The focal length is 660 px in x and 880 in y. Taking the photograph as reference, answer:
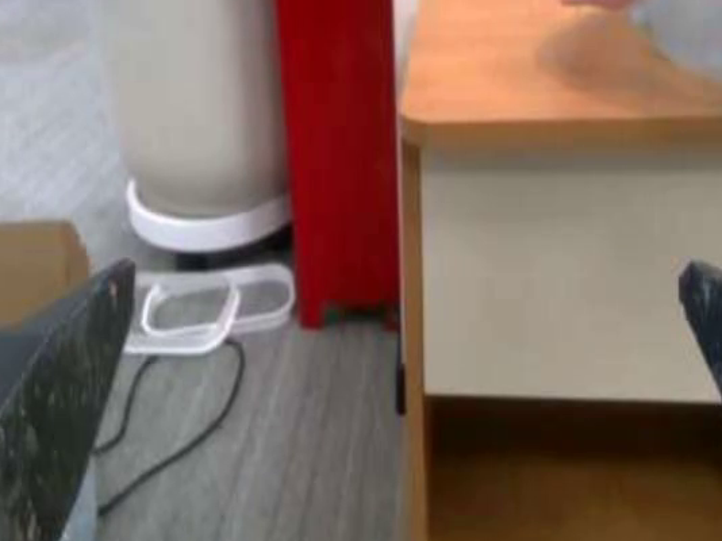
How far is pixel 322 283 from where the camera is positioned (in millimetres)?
1044

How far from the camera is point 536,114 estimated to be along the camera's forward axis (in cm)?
39.6

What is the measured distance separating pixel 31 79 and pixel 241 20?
149.6cm

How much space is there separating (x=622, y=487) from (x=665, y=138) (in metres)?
0.408

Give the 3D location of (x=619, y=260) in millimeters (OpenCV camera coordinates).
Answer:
(168, -5, 429)

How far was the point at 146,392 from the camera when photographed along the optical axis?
0.965 m

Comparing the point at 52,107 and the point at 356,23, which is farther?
the point at 52,107

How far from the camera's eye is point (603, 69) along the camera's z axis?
0.443 meters

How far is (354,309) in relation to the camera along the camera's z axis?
108.7 centimetres

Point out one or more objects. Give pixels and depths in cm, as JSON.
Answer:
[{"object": "red bin", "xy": [331, 37], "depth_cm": 89.6}, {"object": "plant pot", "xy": [185, 52], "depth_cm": 100.2}]

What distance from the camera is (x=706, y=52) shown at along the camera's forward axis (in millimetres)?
380

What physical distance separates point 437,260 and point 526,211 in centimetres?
6.3

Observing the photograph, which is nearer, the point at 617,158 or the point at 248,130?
the point at 617,158

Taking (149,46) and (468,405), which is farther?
(149,46)

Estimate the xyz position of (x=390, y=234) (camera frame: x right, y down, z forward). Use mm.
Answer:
(45, -42, 1010)

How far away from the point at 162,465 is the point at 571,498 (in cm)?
50.8

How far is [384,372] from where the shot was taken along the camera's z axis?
973 mm

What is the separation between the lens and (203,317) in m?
1.084
